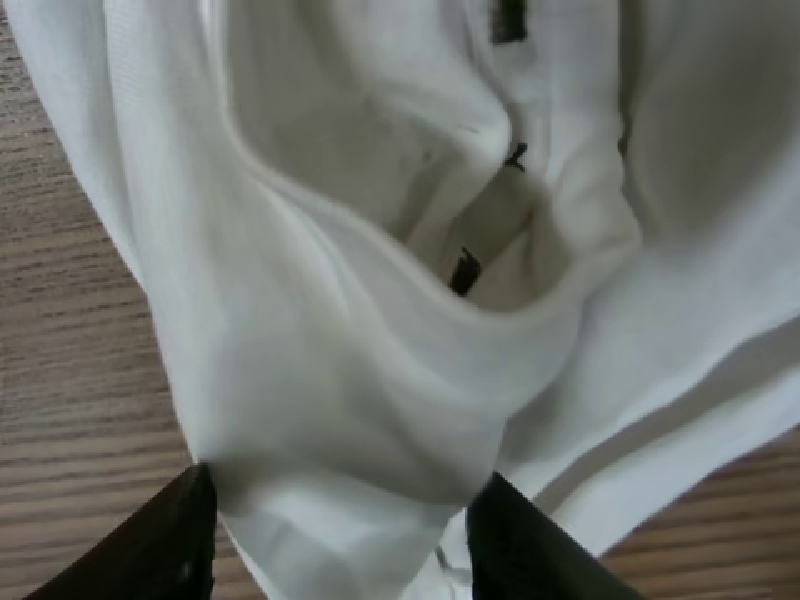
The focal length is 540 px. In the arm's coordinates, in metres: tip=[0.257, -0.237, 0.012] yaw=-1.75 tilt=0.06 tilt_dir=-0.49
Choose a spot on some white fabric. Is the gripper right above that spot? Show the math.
White fabric: pixel (290, 132)
Where the gripper would land: (340, 492)
Gap right in the picture ~ -0.008 m
Gap up in the picture ~ 0.061 m
Picture right, in the arm's axes = (cos(yaw), sin(yaw)) = (cos(-1.75), sin(-1.75)) = (-0.178, -0.984)
Picture up, in the arm's axes = (-sin(yaw), cos(yaw)) = (0.984, -0.178)
Move = gap right * picture right + gap up * picture up = -0.008 * (-0.178, -0.984) + 0.061 * (0.984, -0.178) = (0.061, -0.003) m
Goal = tip + move = (0.257, -0.237) + (0.061, -0.003) = (0.318, -0.240) m
Length of the move = sqrt(0.061**2 + (-0.003)**2) = 0.061 m
Lined up (within 0.02 m)? 0.061 >= 0.02, so no
